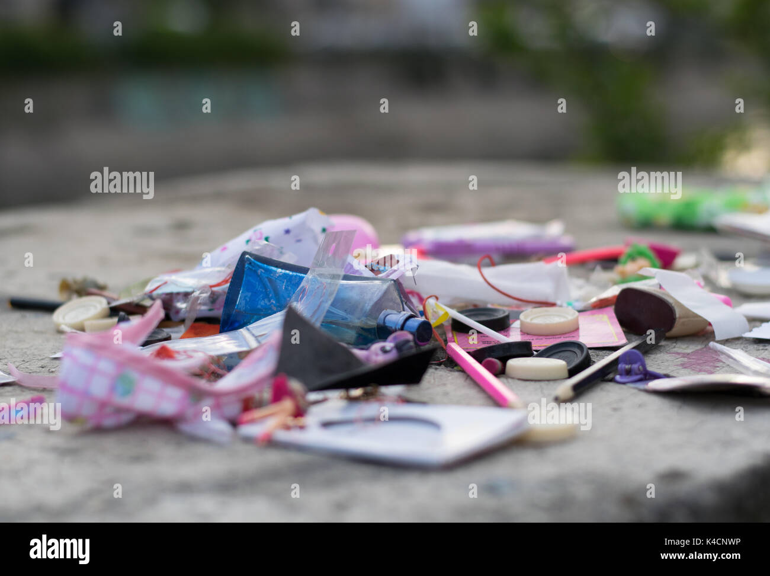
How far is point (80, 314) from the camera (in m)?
0.728
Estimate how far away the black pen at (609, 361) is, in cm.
62.5
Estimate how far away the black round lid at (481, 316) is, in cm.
68.8
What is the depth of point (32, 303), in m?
0.775
